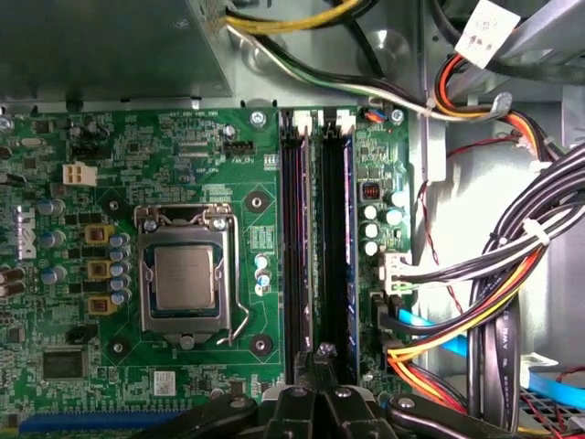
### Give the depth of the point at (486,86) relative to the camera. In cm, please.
~16.1 cm

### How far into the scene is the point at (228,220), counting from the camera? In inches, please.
~7.4 in

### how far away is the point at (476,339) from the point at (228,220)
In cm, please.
~12.6 cm

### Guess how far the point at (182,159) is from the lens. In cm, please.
~19.0 cm

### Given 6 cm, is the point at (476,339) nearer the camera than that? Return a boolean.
false

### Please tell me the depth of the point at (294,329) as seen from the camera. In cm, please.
~19.0 cm

